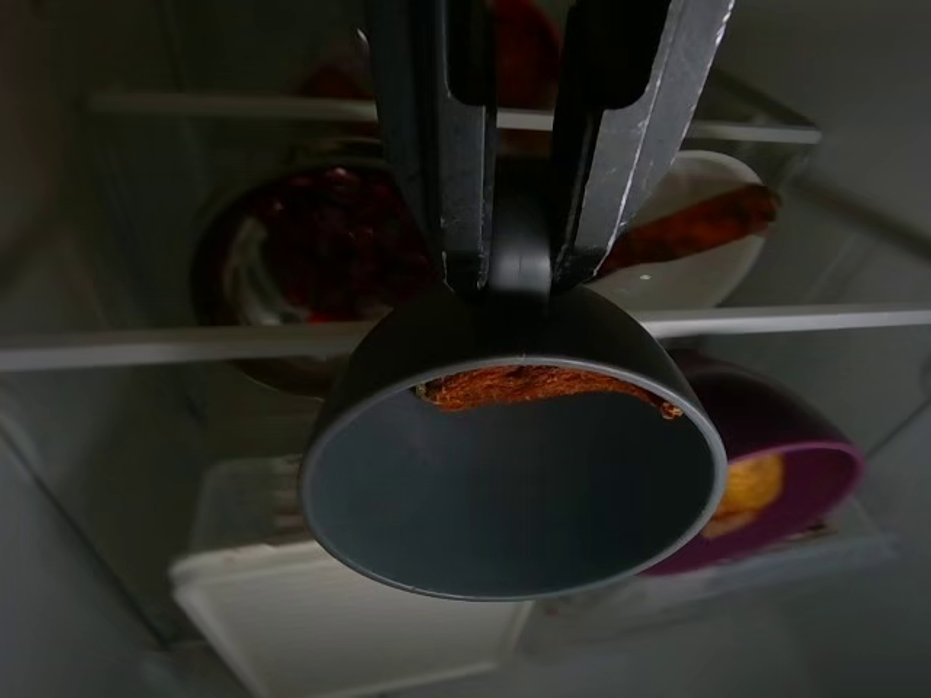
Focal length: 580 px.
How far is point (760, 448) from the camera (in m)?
0.204
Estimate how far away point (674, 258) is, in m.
0.393
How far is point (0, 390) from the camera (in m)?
0.199
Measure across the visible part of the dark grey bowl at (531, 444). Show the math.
Real span ≈ 8.2 cm
Opposite edges: (312, 442), (721, 446)
Apparent span = √((721 - 312)² + (446 - 442)²) = 409 px
